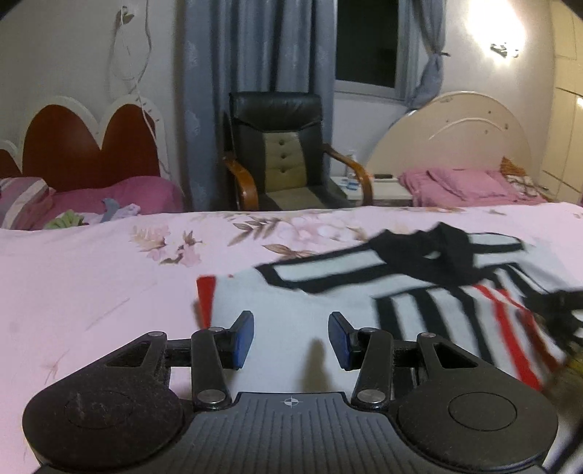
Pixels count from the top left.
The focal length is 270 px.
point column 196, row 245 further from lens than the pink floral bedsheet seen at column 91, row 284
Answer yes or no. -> Yes.
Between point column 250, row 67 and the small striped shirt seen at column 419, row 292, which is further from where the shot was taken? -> point column 250, row 67
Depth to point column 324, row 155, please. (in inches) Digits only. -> 52.8
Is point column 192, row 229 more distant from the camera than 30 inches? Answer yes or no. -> No.
